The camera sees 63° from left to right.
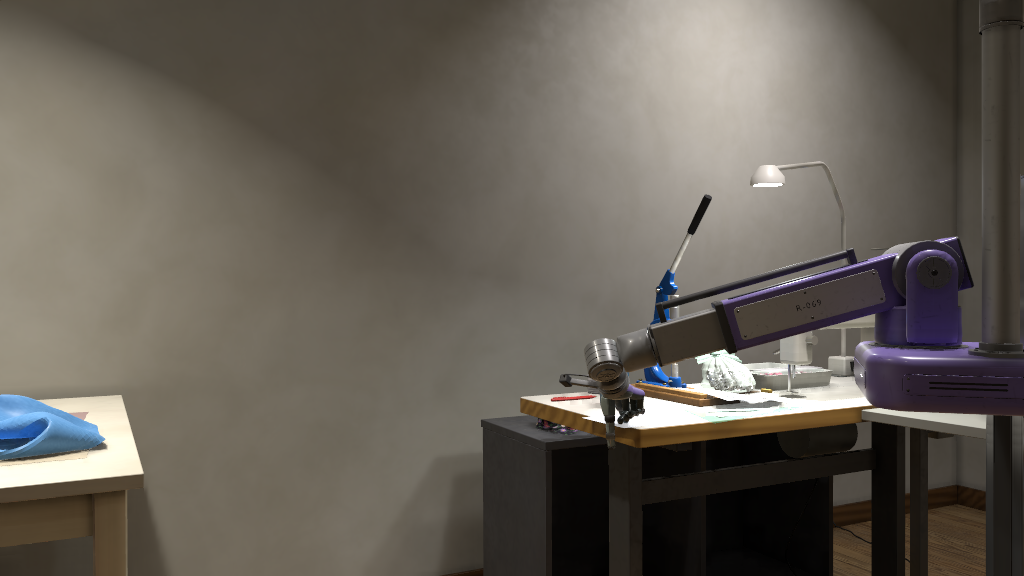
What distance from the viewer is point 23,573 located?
2228 mm

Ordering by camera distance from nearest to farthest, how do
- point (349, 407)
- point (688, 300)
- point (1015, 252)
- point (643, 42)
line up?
1. point (1015, 252)
2. point (688, 300)
3. point (349, 407)
4. point (643, 42)

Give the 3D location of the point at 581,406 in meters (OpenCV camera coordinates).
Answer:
(0.170, 0.290, 2.040)

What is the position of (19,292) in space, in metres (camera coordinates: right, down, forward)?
(-1.310, 0.012, 2.219)

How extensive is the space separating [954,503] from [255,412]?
3.257 meters

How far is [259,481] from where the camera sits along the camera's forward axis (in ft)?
8.213

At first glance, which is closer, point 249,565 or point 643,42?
point 249,565

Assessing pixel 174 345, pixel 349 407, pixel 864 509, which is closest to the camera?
pixel 174 345

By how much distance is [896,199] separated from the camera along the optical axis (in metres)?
3.757

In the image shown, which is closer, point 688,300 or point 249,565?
point 688,300

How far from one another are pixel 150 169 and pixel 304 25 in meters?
0.638

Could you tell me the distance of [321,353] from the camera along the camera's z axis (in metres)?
2.585

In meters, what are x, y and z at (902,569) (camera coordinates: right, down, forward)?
(1.144, 0.824, 2.443)

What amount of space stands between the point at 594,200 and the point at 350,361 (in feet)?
3.471

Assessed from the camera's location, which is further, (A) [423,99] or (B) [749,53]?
(B) [749,53]

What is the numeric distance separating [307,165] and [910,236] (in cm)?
274.3

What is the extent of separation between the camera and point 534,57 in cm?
291.6

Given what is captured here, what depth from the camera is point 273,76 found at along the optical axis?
251.3 centimetres

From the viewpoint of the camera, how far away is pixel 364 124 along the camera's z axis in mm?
2642

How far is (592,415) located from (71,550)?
4.916 ft

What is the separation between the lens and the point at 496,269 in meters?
2.855

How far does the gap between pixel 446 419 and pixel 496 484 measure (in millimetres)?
317

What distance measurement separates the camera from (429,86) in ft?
8.990
